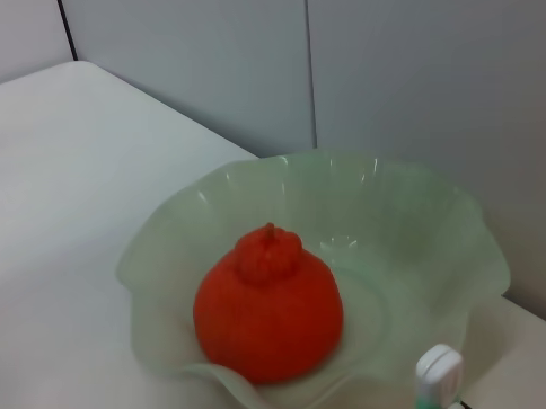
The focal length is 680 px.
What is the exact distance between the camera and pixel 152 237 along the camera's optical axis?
0.425 metres

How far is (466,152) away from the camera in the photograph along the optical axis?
42.0cm

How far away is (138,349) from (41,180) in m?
0.247

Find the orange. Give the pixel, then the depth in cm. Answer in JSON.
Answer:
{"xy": [269, 311], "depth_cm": 35.4}

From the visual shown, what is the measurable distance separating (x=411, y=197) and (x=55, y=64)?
52.1 centimetres

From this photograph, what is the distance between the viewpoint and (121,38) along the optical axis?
0.711 meters

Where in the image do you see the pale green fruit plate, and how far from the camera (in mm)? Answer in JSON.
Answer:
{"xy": [420, 221], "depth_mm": 433}

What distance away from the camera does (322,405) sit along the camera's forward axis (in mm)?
365

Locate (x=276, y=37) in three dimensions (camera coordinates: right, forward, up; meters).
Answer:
(0.003, 0.519, 0.128)

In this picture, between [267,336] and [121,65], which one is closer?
[267,336]

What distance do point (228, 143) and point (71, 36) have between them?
0.298m

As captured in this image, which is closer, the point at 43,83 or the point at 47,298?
the point at 47,298

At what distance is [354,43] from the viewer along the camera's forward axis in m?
0.457

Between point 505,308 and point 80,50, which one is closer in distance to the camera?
point 505,308

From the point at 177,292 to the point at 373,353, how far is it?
12.1 cm

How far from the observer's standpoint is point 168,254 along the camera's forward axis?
0.425 m

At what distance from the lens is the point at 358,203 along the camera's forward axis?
0.468 m

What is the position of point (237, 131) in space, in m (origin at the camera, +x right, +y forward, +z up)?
(-0.032, 0.622, 0.067)

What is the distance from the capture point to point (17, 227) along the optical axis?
53.2cm
